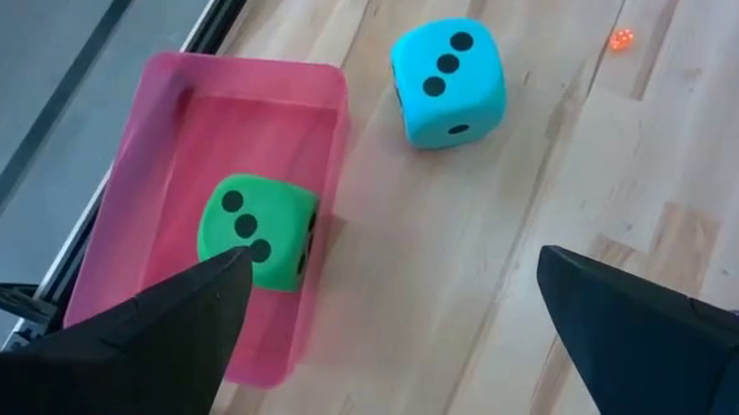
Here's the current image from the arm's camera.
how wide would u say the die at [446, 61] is 8.0 cm
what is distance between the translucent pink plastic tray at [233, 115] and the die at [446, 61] 22.0 cm
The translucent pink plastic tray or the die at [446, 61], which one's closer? The die
